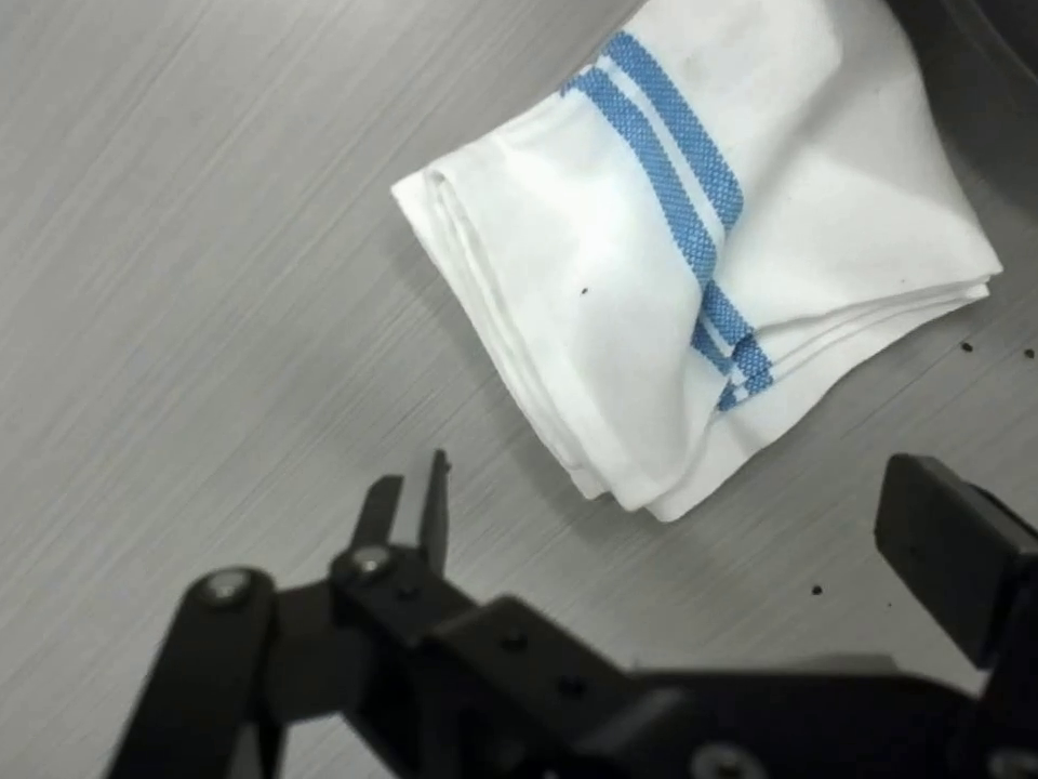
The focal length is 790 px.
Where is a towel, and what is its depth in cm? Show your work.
Pixel: (700, 230)
Edge pixels: (502, 376), (918, 75)
Size in the image = √((918 - 502)² + (376 - 75)²) = 513 px
True size ≈ 16.4 cm
Depth = focal length × true size / size in the image = 790 × 16.4 / 513 = 25.3 cm
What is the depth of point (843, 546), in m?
0.332
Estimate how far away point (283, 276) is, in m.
0.299
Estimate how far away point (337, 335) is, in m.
0.307
